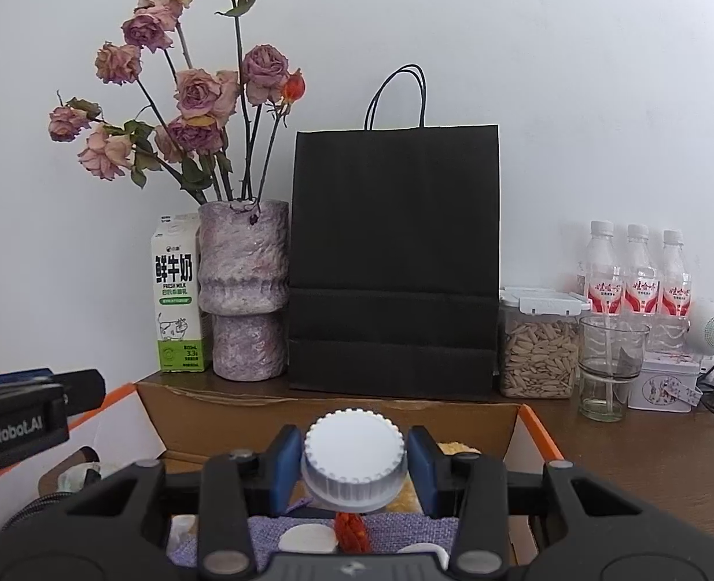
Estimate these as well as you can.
1. Ranking the ridged cap at (353, 460) and the surface at (76, 458) by distance from the camera, which comes out farther? Return JSON.
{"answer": "surface at (76, 458)"}
2. Taking the surface at (377, 442) as the closer one, how much farther is the surface at (404, 11) in millimeters? Return JSON.
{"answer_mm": 428}
3. The surface at (299, 113) is how far from the camera in millimeters? Return JSON.
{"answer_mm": 609}
4. Are the camera and the surface at (172, 242) separated by more than 300 millimetres? Return JSON.
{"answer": true}
